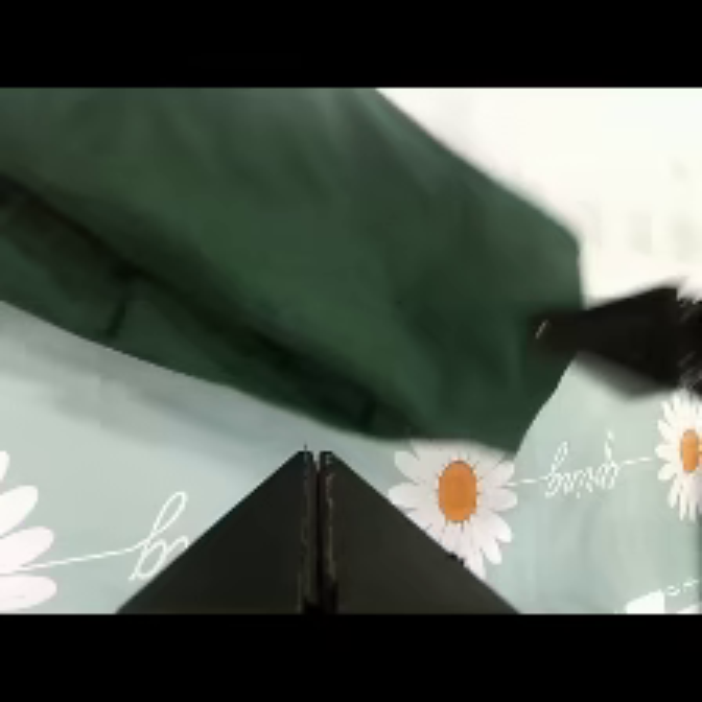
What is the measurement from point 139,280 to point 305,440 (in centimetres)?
12.2

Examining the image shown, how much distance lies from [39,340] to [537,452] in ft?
1.136

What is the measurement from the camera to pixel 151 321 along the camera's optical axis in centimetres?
34.2

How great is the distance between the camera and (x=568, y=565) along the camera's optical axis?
1.760 ft

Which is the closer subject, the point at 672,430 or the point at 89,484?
the point at 89,484

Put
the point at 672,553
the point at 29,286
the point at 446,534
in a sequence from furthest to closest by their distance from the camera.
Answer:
the point at 672,553
the point at 446,534
the point at 29,286

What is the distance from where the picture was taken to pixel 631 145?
0.638 metres

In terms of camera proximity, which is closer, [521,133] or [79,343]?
[79,343]

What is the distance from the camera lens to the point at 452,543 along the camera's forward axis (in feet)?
1.518

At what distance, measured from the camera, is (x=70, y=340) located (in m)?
0.322

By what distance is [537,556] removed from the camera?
514 mm

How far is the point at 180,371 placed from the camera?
35.3 centimetres

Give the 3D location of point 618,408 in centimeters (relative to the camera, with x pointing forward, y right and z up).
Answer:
(59.4, 23.0, -3.6)

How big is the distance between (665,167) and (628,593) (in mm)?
372

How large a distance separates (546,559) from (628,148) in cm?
35.1

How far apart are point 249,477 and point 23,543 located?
110 millimetres

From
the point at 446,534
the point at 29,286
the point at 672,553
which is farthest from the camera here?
the point at 672,553

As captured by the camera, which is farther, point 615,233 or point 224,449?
point 615,233

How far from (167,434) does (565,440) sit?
31.7cm

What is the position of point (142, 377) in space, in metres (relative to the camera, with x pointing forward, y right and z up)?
(0.342, -0.084, -0.007)

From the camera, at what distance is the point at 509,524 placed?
0.498 metres

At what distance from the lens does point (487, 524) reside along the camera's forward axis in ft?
1.589

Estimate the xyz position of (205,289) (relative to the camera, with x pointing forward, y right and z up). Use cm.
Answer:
(34.7, -5.6, 3.4)
